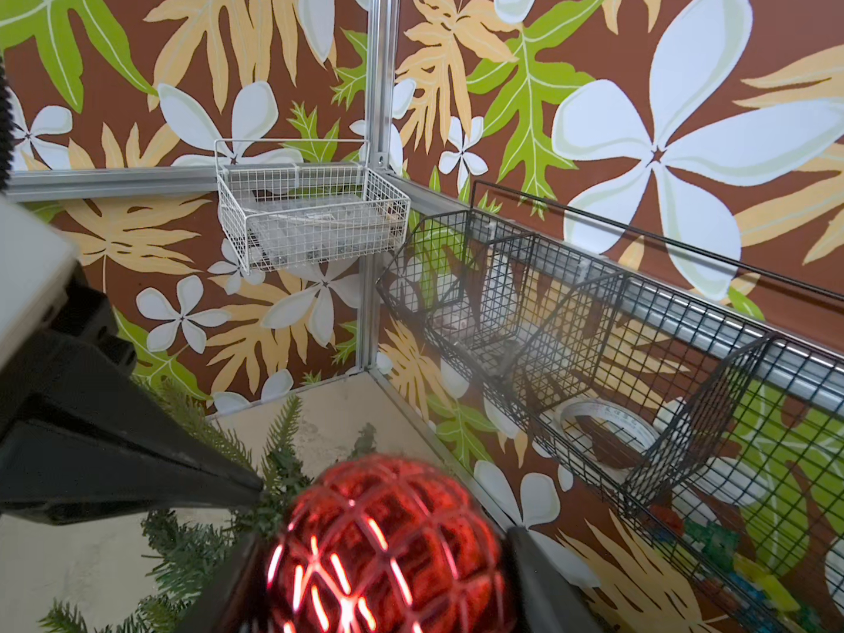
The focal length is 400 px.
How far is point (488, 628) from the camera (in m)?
0.066
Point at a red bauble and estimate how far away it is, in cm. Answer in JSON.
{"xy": [390, 603], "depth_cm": 6.5}
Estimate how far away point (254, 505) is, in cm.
14.6
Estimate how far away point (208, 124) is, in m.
0.580
